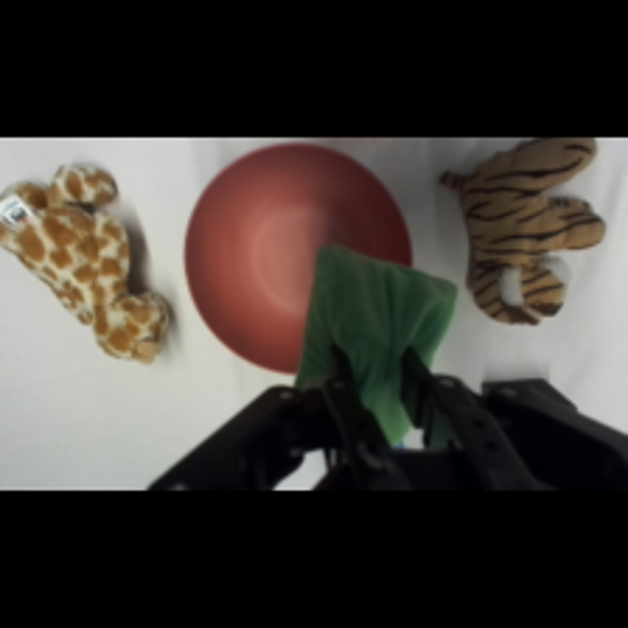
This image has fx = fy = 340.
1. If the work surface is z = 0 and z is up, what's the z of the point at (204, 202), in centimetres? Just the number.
5.6
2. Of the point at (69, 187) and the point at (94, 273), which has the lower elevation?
point at (69, 187)
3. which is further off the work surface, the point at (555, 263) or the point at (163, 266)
point at (555, 263)
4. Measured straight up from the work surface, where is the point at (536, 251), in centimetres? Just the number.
5.8
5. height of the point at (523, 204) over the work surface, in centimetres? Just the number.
5.8
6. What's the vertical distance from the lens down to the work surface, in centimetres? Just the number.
31.8
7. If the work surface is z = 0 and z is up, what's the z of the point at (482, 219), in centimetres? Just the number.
3.9
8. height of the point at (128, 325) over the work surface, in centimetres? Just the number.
5.9
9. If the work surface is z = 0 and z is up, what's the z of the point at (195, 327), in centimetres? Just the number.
0.0
